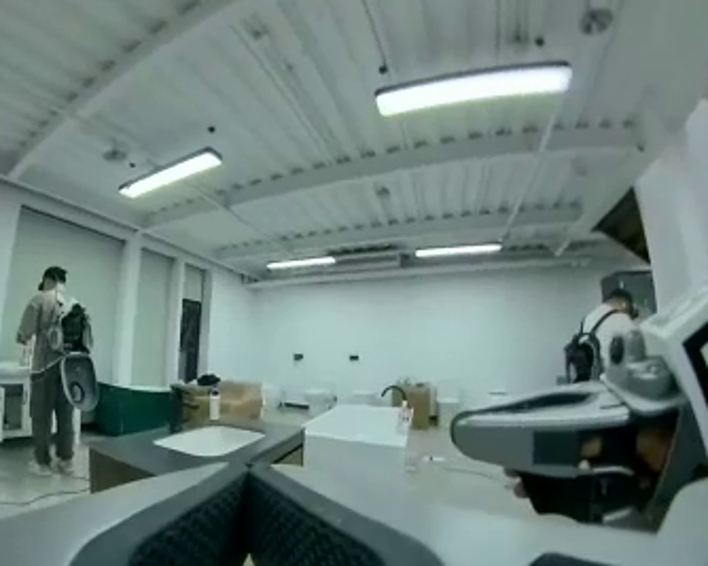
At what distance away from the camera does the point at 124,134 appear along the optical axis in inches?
82.98

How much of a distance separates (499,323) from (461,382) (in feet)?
3.63

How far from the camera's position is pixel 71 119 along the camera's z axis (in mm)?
1555

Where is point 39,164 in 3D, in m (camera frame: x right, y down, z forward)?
(-2.976, -1.326, 2.100)

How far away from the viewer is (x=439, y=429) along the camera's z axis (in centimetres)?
471.2

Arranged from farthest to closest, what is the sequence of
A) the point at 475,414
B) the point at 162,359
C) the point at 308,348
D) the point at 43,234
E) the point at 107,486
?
the point at 308,348
the point at 162,359
the point at 43,234
the point at 107,486
the point at 475,414

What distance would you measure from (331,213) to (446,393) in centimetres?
335.6

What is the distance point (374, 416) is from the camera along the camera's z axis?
8.792ft

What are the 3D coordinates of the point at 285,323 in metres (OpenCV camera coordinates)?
(-1.214, 0.727, 5.704)

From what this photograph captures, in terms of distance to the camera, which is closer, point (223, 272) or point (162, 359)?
point (162, 359)

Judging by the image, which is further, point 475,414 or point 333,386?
point 333,386

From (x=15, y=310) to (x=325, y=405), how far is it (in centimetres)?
457.9

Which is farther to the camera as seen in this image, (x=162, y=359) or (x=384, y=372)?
(x=384, y=372)

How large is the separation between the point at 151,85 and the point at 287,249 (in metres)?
3.26

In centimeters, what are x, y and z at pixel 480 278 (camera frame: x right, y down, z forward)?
(205.1, -8.3, 543.0)

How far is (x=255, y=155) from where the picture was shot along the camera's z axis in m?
2.77

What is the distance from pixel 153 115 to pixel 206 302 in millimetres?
3542

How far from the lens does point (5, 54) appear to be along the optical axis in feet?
3.28

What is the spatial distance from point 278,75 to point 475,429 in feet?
7.57

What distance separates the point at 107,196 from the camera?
2.98 meters

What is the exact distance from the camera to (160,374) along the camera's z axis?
13.128 ft

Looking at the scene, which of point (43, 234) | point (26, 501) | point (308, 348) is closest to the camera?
point (26, 501)

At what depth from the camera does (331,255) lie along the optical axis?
17.670ft
